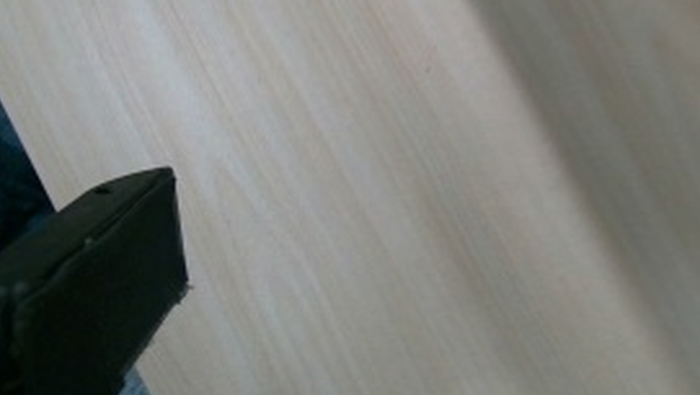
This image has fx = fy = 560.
The spot at <479, 50> is how far from the camera in m? Use a full sentence.
Looking through the camera, the spot at <479, 50> is about 0.215m away.

Please give distance of the spot at <399, 24> from the spot at <184, 378>. Answer in m. Use a full sentence.
The estimated distance from the spot at <184, 378> to the spot at <399, 24> is 0.162m.

distance from camera to the spot at <399, 24> in m? Use a full sentence.
Looking through the camera, the spot at <399, 24> is about 0.218m away.

How far does the camera sit from the spot at <257, 91> in m? Use a full sentence.
The spot at <257, 91> appears at a camera distance of 0.225m.

What distance separates the spot at <512, 347> from the camera in m? Use a full sentence.
The distance from the camera to the spot at <512, 347> is 0.216m.

Tell me how far into the scene the spot at <334, 127> sits, measured from the camera. Answer in m. Use a full sentence.
Looking through the camera, the spot at <334, 127> is about 0.222m away.

depth from camera for the spot at <202, 313>
Answer in m. Use a full sentence.
The spot at <202, 313> appears at a camera distance of 0.229m.

